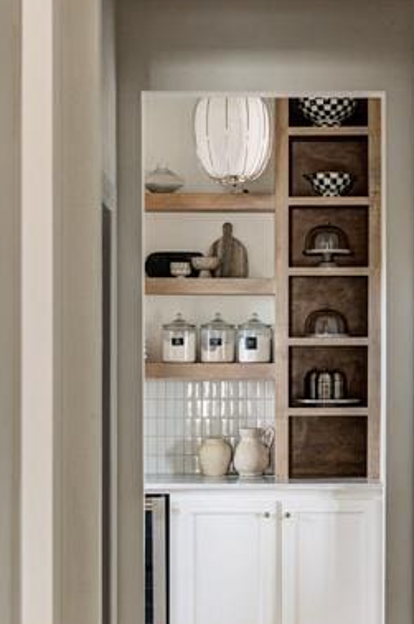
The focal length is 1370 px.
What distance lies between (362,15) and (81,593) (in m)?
2.31

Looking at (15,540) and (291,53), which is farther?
(291,53)

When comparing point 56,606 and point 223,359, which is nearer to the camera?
point 56,606

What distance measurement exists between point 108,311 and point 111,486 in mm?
633

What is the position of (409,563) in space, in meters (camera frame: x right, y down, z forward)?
(0.75, 0.93, 5.03)

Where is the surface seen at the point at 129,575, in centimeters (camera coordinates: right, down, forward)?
(-28, 96, 499)

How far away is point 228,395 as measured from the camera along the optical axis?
22.8 ft

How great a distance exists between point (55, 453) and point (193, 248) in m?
3.60

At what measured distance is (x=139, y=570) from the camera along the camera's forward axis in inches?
197

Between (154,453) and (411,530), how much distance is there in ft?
7.26

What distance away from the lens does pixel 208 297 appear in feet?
23.1

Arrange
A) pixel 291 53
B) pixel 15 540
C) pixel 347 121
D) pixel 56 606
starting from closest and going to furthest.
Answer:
pixel 15 540 → pixel 56 606 → pixel 291 53 → pixel 347 121

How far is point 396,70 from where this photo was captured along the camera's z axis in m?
4.90

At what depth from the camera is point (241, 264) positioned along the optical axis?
6.91 m

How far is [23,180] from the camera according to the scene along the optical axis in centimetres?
352

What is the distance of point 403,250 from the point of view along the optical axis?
16.6 ft

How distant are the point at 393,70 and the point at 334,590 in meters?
2.44

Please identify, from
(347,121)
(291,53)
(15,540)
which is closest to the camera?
(15,540)

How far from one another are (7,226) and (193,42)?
7.04 feet

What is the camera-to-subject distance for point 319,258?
6645 millimetres

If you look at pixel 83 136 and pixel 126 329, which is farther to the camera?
pixel 126 329

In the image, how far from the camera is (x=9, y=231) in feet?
9.38

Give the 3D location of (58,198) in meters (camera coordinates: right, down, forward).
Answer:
(-0.38, -0.29, 3.60)
